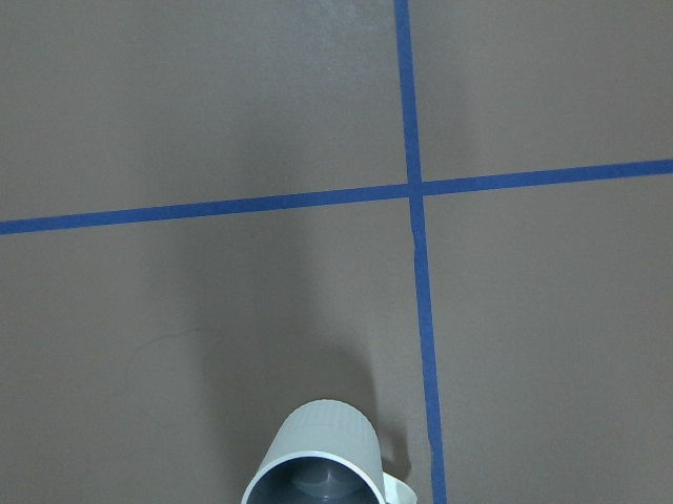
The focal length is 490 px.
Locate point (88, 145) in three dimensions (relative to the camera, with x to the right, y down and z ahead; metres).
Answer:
(-0.188, -0.079, 0.367)

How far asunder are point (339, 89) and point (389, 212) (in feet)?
0.317

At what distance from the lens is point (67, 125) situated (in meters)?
0.367

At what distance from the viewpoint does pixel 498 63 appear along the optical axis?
346mm

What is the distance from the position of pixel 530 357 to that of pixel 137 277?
0.297 metres

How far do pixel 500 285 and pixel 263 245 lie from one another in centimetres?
17.5

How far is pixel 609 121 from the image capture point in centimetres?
34.3

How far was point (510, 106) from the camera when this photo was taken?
34.7 cm

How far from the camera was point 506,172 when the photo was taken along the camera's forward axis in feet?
1.143

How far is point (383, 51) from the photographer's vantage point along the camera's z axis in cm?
35.1

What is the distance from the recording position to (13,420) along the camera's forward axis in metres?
0.377

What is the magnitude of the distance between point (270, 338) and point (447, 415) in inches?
5.57

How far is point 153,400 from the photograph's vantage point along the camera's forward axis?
14.55 inches

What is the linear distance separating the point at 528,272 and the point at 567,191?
0.064 m

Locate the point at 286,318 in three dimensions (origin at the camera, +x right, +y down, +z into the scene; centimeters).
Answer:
(-3.8, 5.1, 36.1)

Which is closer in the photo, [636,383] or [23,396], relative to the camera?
[636,383]

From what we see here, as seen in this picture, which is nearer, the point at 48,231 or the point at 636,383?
the point at 636,383

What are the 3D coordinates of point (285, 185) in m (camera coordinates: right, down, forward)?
(-0.039, -0.048, 0.358)

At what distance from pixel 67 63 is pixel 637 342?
0.467m

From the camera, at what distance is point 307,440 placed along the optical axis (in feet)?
0.933
